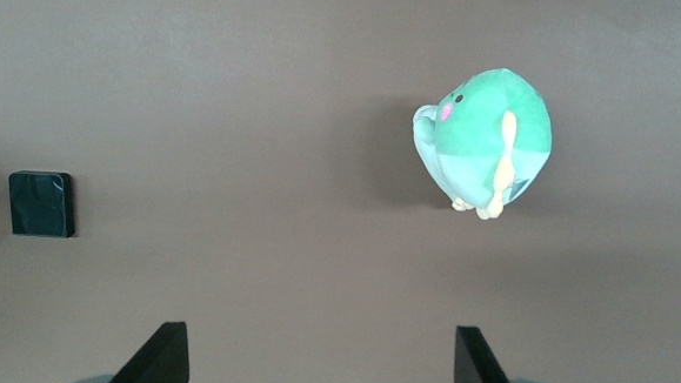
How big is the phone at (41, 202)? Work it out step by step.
Real size ≈ 8.4 cm
Edges: (41, 172), (41, 236)
Size in the image = 236 - 172 = 64 px
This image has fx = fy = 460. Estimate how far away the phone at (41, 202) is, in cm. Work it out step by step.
Distance from the camera = focal length * real size / size in the image = 460 * 8.4 / 64 = 60.4 cm
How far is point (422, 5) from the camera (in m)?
0.536
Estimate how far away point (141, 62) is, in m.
0.559
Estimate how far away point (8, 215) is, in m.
0.595
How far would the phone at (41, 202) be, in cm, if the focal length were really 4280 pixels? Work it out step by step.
Distance from the camera = focal length * real size / size in the image = 4280 * 8.4 / 64 = 561.8 cm
